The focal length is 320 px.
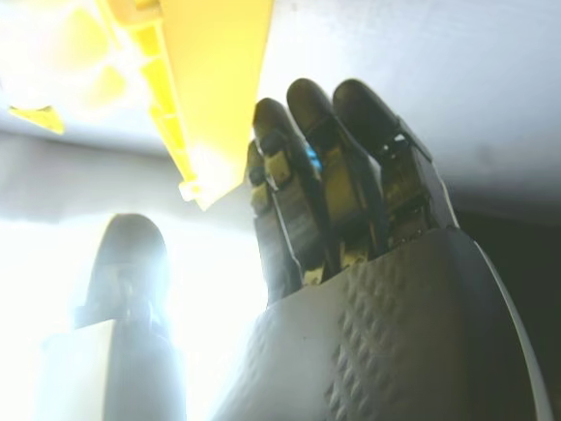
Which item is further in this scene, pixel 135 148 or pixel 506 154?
pixel 135 148

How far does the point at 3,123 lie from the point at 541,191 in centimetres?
64.0

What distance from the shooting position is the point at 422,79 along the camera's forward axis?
0.21m

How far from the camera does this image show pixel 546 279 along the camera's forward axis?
419mm

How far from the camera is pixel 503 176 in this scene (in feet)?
1.04

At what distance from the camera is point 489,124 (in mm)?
241

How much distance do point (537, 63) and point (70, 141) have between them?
19.67 inches

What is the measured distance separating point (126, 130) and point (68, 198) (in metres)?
0.14

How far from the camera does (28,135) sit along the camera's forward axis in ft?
1.46

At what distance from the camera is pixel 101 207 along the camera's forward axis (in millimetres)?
433

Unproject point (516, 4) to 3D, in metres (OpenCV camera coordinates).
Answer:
(0.114, -0.100, 0.150)

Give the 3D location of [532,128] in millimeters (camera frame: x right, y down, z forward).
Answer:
(192, -63, 235)

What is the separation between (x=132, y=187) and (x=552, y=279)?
590 millimetres

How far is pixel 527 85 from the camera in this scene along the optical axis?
0.645 ft

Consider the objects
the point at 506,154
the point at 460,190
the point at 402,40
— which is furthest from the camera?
the point at 460,190

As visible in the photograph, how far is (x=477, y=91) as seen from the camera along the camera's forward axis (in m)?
0.21

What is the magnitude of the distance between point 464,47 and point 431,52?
0.058ft

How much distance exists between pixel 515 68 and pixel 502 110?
45 millimetres

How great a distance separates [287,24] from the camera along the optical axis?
190 millimetres

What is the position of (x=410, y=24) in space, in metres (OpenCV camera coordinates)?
(0.071, -0.101, 0.174)

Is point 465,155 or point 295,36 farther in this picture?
point 465,155

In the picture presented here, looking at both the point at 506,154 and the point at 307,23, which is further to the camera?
the point at 506,154

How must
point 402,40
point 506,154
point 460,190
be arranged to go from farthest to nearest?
point 460,190, point 506,154, point 402,40
